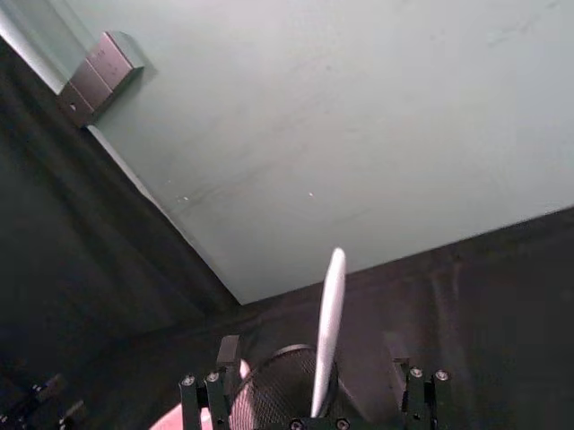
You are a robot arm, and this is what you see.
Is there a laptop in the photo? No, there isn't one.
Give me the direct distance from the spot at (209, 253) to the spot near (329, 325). Roughly 89 cm
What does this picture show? A robot gripper is near a black mesh cup and a slim white object, with a pale grey-green surface and dark cloth around it.
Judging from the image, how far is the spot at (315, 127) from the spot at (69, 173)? Roughly 63 cm
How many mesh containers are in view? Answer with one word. One
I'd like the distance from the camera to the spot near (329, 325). Roughly 19 cm
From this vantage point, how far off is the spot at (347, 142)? Roughly 73 cm
